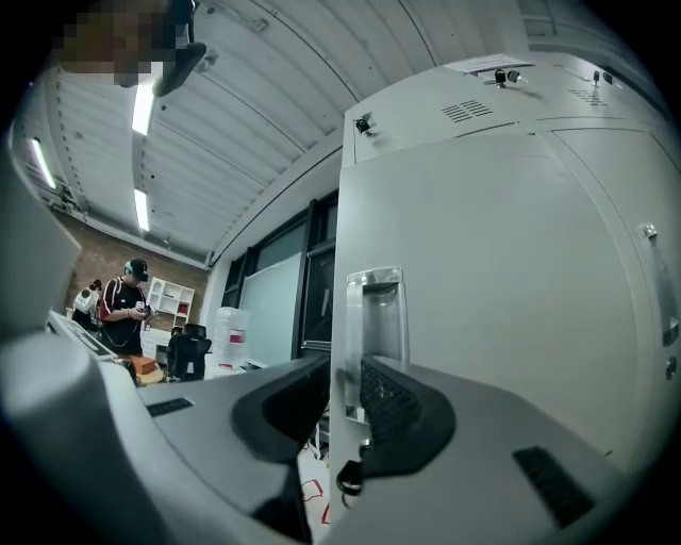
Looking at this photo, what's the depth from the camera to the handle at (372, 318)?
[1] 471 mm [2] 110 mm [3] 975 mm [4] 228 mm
[2]
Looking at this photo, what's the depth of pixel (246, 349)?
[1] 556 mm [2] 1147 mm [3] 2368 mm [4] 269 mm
[2]
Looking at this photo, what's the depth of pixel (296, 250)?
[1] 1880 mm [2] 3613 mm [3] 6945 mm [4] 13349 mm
[1]
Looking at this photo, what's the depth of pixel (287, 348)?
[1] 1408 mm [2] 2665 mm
[1]
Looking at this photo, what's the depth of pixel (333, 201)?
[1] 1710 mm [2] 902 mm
[1]
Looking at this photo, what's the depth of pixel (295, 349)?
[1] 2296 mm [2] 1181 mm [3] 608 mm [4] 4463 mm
[2]
